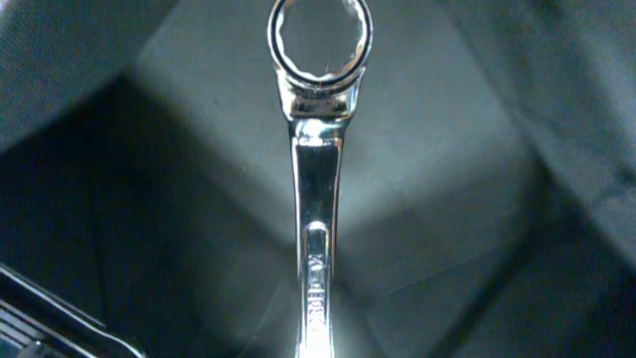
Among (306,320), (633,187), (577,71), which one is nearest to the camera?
(306,320)

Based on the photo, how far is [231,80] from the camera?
0.501 ft

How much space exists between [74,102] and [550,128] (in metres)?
0.21

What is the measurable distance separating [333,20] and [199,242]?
0.483 feet

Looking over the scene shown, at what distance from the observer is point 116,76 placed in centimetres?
15.4

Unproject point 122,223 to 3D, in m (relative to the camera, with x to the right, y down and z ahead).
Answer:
(-0.101, 0.024, 0.167)

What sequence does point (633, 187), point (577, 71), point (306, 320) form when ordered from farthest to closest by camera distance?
point (633, 187), point (577, 71), point (306, 320)

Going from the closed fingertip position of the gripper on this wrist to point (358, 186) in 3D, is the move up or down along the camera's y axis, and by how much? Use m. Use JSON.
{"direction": "up", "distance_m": 0.030}

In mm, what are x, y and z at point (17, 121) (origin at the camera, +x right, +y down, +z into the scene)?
(-115, -22, 123)

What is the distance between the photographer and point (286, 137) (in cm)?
16.4

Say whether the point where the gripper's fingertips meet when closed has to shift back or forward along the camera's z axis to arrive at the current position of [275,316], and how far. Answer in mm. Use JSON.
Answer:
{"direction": "back", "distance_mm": 25}

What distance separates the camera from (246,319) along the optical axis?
197mm

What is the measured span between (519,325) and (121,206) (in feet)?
0.67

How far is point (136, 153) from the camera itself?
0.586 feet

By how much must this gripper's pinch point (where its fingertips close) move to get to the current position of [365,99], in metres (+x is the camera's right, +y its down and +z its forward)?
(0.023, -0.071, 0.054)

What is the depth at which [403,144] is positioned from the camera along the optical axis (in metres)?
0.16

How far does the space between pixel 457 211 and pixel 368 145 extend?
0.199ft

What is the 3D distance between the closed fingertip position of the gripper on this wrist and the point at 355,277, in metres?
0.12

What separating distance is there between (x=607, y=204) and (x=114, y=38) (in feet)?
0.79

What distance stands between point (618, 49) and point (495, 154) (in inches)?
2.29

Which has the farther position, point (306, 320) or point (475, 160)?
point (475, 160)

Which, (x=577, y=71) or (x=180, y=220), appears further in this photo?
(x=180, y=220)

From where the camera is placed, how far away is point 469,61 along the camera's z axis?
0.13 metres

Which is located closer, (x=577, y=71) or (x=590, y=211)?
(x=577, y=71)

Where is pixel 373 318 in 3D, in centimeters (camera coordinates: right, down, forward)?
(3.6, 8.7, 19.9)

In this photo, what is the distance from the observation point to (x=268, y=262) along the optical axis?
207 millimetres

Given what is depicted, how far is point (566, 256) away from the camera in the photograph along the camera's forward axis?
6.09 inches
